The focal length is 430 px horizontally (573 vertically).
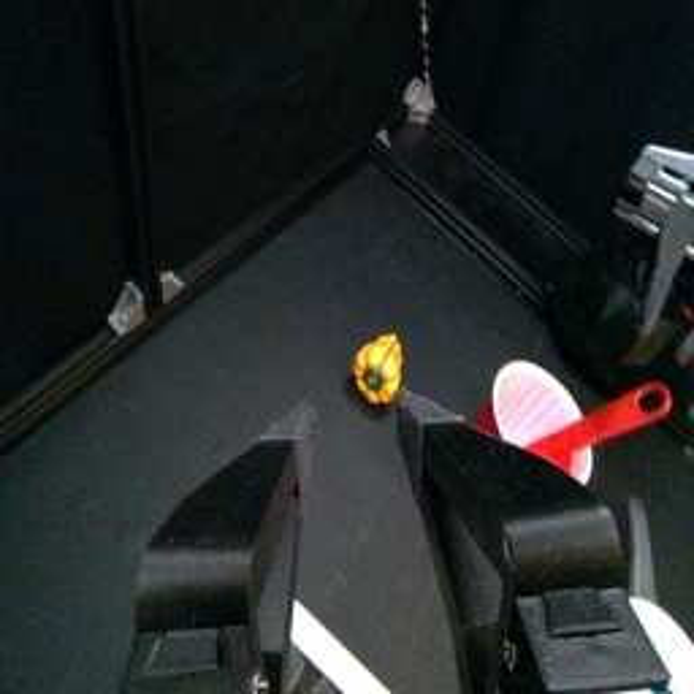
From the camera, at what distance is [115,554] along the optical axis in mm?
343

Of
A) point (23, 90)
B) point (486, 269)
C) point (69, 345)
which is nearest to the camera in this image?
point (23, 90)

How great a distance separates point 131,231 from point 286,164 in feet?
0.752

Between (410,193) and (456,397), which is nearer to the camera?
(456,397)

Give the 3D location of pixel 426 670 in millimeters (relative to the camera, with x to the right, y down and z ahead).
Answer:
(69, 210, 368)

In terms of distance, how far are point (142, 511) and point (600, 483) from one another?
0.515 metres

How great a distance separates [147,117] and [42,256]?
4.52 inches

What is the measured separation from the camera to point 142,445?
39.0 cm

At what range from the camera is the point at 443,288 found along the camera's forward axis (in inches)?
24.01

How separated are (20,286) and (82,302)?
0.059m

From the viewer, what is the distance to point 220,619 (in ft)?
0.226

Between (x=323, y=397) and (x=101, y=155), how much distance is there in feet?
0.871

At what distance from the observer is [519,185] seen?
79.8cm

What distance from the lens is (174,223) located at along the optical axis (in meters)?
0.432

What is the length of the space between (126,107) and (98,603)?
283mm

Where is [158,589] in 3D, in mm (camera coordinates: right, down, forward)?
(-31, 29, 69)

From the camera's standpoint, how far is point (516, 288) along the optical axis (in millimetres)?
654

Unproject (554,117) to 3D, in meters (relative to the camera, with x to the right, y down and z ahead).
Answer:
(0.357, -0.303, 0.729)

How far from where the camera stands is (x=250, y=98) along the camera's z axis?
44.2 centimetres

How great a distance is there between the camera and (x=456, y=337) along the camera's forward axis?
0.570 m

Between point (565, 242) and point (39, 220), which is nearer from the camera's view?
point (39, 220)

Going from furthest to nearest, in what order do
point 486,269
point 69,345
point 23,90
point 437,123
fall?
1. point 437,123
2. point 486,269
3. point 69,345
4. point 23,90
